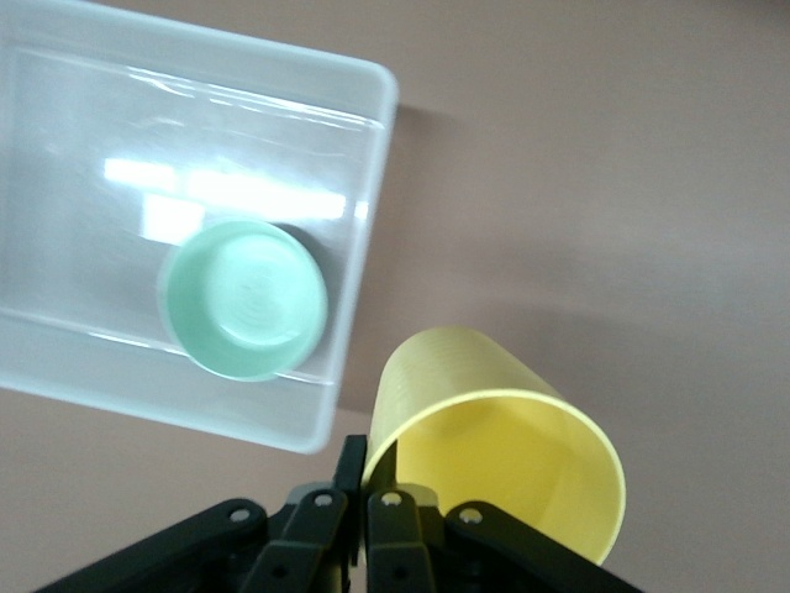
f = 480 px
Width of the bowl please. around 118 mm
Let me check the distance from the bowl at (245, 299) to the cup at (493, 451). around 255 mm
